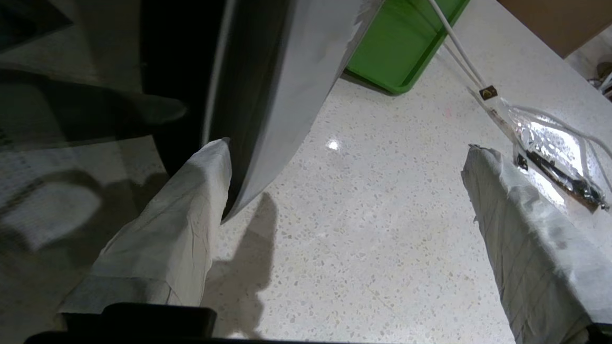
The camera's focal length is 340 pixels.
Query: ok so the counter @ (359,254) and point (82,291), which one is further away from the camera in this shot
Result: counter @ (359,254)
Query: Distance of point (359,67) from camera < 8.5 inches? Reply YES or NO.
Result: NO
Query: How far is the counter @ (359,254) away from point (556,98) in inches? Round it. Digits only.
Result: 17
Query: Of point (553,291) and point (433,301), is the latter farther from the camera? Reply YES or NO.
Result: YES
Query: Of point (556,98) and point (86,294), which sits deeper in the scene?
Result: point (556,98)
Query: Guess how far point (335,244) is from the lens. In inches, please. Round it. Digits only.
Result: 12
